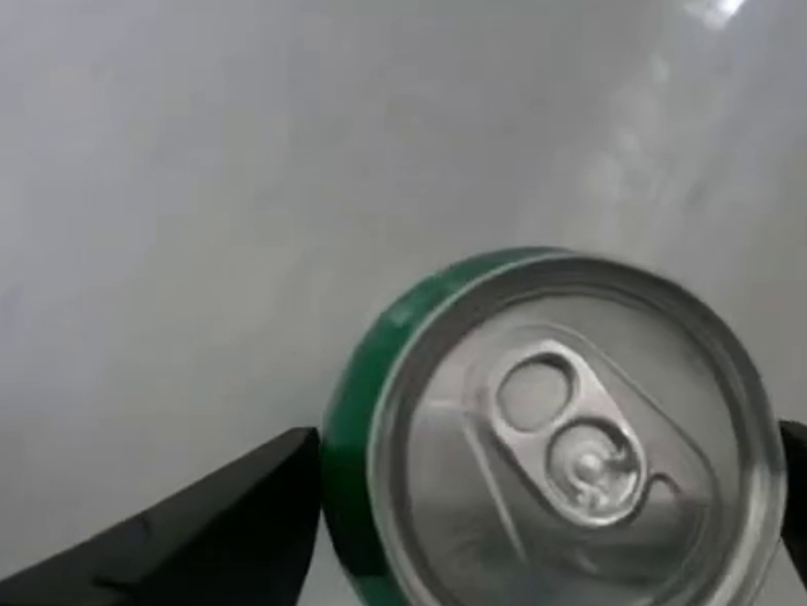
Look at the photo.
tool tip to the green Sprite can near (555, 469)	2 cm.
